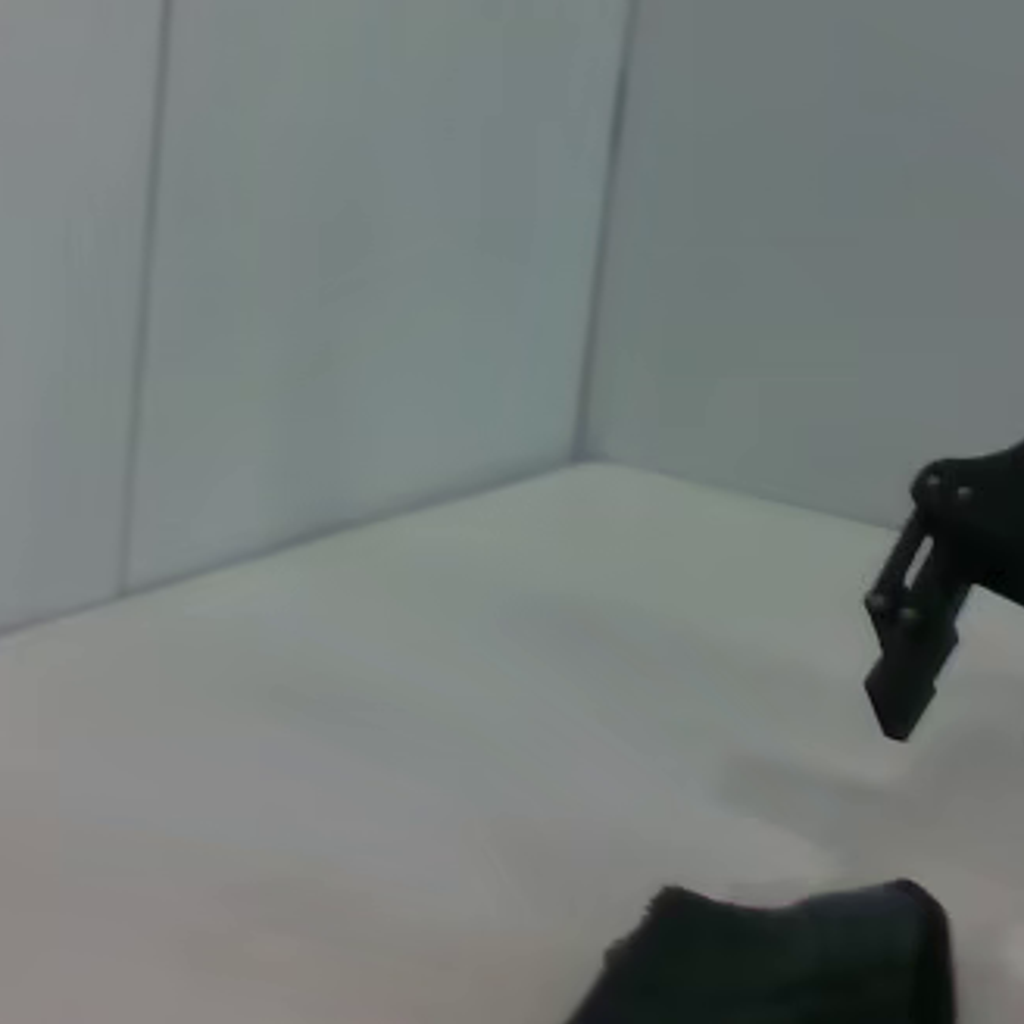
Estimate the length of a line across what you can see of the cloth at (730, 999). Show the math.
True size ~ 9.6 cm
Endpoints: (582, 999), (953, 999)
Apparent size = 953 - 582 = 371 px
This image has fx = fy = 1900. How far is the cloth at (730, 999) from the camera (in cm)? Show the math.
Depth = focal length * true size / apparent size = 1900 * 9.6 / 371 = 49.2 cm
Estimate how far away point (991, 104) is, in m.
0.963
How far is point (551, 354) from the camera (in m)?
1.025
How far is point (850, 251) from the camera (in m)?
1.009
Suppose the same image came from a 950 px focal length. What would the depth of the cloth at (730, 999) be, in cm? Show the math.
Depth = focal length * true size / apparent size = 950 * 9.6 / 371 = 24.6 cm
